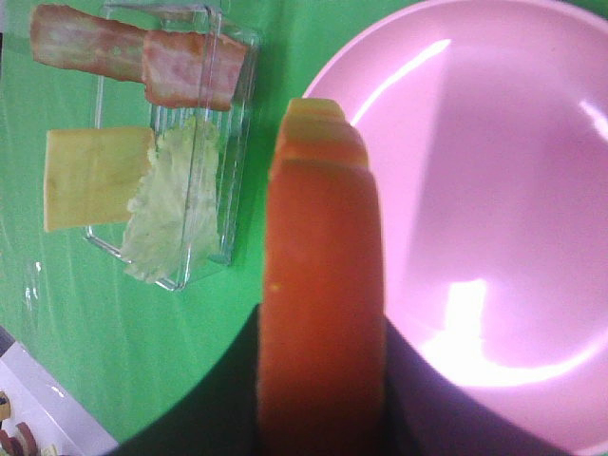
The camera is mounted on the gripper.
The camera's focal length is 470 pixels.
[INFO] which farther the lettuce near (157,237) or the plate near (476,99): the lettuce
[INFO] grip width for the bacon near (188,73): 4.1 cm
